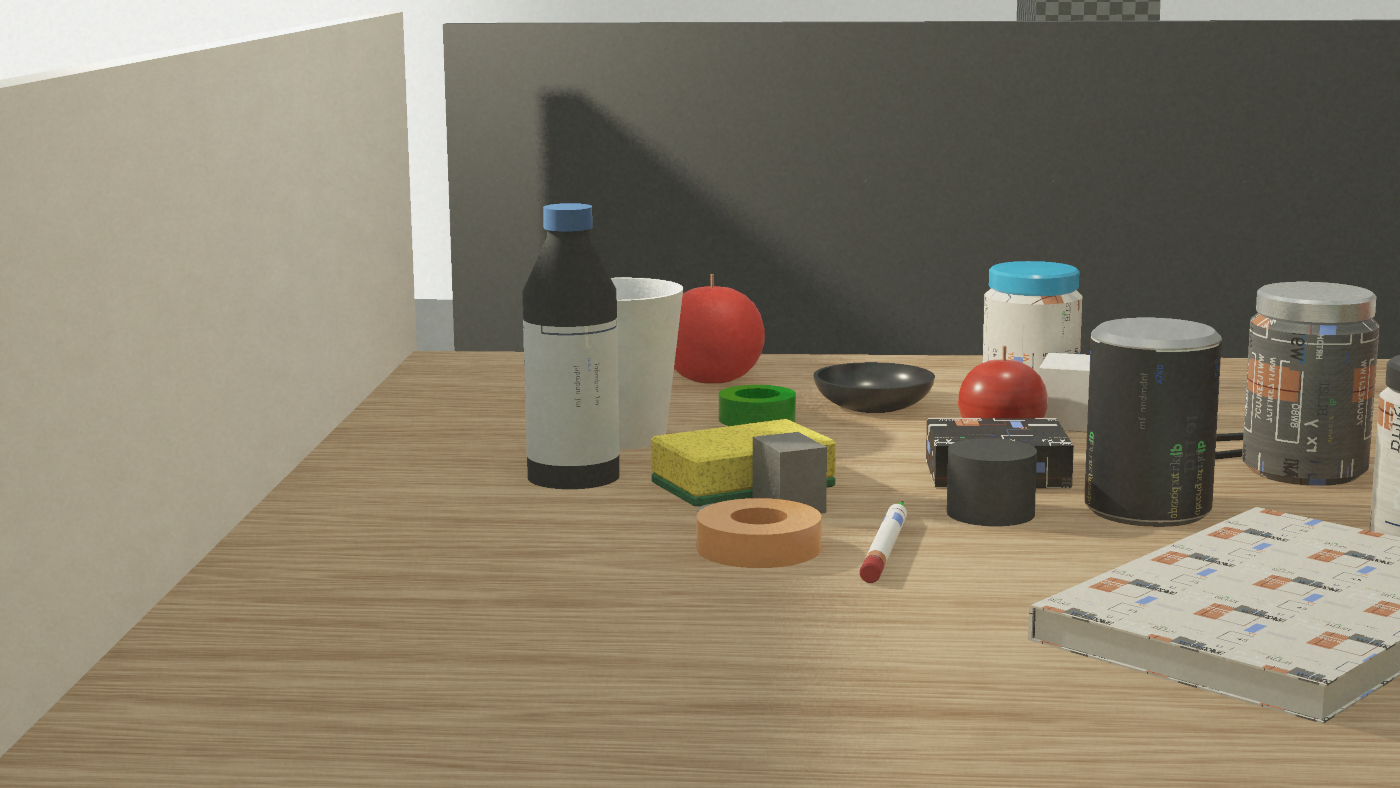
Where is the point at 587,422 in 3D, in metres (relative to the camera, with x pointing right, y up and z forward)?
(-0.069, -0.018, 1.206)

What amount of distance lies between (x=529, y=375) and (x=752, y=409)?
7.97 inches

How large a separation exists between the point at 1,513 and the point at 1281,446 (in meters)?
0.757

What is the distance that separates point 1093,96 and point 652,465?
759mm

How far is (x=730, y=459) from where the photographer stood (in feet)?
3.863

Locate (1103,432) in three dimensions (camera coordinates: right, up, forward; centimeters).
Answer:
(23.3, -2.2, 113.2)

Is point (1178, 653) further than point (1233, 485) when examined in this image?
No

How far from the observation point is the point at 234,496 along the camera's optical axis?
3.743ft

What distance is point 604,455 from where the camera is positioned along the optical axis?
121.8 cm

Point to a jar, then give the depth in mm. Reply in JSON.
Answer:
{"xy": [1032, 311], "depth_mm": 1383}

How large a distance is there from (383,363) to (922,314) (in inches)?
22.42

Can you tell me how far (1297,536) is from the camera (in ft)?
3.447

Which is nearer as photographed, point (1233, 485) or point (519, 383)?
point (1233, 485)

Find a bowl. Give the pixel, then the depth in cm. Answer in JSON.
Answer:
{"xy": [874, 376], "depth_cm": 145.1}

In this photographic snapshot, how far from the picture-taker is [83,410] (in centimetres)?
91.1

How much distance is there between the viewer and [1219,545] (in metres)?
1.036

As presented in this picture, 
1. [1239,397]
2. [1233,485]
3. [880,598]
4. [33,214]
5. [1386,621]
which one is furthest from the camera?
[1239,397]

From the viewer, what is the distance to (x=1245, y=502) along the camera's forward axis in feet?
3.860

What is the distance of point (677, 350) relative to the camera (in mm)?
1465
